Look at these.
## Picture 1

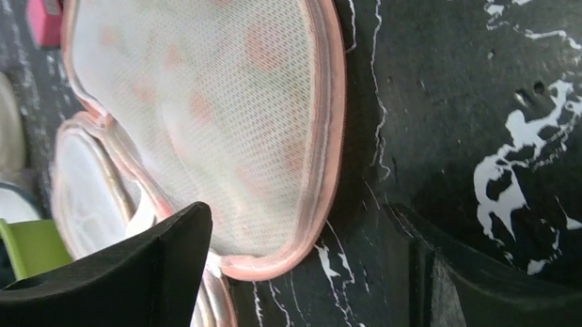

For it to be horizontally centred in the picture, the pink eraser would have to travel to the right.
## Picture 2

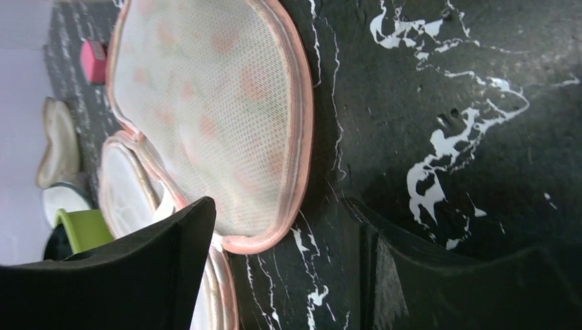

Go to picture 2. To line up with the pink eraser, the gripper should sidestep left.
